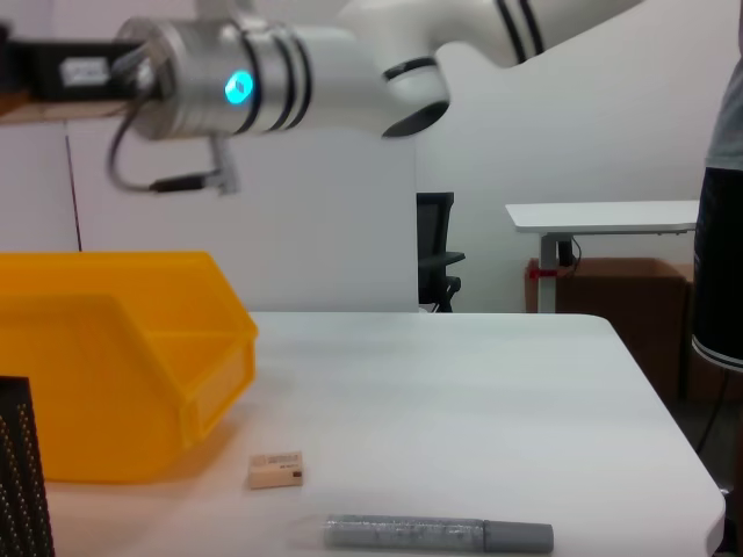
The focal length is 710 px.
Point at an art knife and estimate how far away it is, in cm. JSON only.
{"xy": [435, 535], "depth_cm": 34.3}
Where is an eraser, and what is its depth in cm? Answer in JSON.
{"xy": [276, 470], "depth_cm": 41.3}
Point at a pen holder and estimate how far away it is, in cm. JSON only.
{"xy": [21, 465], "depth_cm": 28.1}
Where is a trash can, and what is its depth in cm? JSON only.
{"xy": [117, 361], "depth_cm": 39.6}
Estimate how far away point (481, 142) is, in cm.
268.9
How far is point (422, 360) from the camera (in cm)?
63.8
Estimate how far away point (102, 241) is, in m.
0.857
